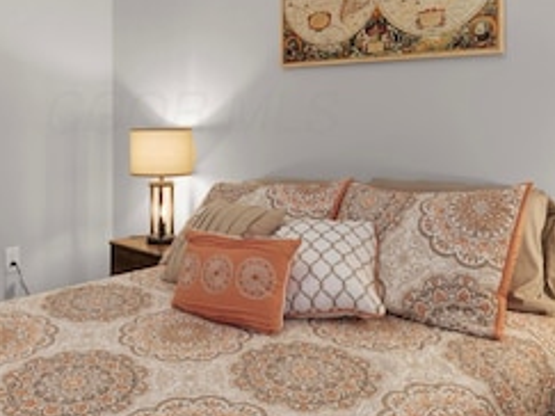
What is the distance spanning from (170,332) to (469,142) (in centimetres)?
129

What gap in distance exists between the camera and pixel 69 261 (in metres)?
3.50

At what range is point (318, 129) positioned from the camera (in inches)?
108

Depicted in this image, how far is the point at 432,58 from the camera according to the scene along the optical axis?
2.39 m

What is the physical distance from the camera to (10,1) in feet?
9.85

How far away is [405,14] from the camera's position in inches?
95.4

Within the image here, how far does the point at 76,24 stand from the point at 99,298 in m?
1.93

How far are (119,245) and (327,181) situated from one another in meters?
1.09

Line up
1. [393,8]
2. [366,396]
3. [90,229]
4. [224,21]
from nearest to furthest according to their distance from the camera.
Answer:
[366,396] < [393,8] < [224,21] < [90,229]

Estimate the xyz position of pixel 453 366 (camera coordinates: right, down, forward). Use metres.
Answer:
(0.40, 0.36, 1.63)

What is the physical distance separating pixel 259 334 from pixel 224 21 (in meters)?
1.74

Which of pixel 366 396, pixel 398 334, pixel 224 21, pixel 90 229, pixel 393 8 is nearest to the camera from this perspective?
pixel 366 396

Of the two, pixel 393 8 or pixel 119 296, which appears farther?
pixel 393 8

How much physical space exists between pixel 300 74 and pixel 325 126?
0.87 ft

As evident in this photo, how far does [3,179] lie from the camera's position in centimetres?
313

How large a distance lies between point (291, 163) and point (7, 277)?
5.31 feet

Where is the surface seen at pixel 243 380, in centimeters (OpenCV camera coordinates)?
(-9, 37, 148)

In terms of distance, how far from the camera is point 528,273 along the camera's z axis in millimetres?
2070

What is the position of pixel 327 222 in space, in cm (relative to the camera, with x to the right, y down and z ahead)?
(15, 3, 207)

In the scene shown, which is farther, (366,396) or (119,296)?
(119,296)

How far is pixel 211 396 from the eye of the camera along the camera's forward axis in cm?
139

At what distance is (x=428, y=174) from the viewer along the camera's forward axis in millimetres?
2474

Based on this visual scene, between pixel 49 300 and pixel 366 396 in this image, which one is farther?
pixel 49 300
